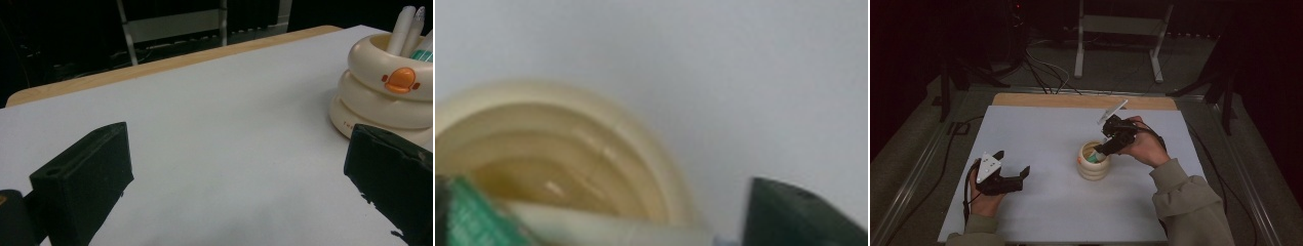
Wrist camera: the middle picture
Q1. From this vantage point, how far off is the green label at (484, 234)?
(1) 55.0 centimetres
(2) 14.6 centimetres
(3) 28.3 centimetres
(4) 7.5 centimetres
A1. 2

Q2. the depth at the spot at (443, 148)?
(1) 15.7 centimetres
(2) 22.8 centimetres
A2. 1

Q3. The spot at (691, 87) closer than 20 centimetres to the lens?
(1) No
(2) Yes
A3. 1

